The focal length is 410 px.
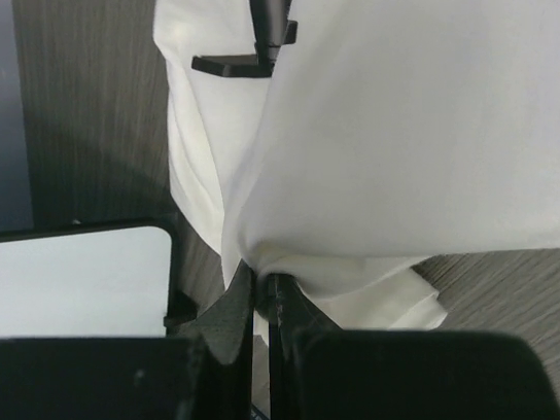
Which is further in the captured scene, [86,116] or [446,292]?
[86,116]

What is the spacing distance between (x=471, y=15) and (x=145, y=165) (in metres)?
0.247

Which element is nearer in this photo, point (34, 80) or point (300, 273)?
point (300, 273)

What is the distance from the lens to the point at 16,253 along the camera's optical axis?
26.0 centimetres

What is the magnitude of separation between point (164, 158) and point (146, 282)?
0.340 ft

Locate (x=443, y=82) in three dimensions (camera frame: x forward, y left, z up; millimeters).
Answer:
(162, -65, 51)

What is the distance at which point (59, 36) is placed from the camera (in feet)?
0.996

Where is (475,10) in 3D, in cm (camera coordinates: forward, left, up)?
(15.0, -7.2, 7.4)

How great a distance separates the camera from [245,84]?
0.212 meters

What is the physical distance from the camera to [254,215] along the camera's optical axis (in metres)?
0.157

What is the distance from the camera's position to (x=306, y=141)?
168mm

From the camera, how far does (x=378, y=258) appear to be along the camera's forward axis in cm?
18.3

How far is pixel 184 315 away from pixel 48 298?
11.4 centimetres

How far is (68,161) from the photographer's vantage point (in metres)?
0.385

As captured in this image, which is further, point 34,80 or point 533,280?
point 34,80

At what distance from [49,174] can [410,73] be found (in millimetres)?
393

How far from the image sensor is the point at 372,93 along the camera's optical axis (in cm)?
16.8

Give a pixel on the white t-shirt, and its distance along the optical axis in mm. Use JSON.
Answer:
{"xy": [428, 119], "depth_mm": 168}
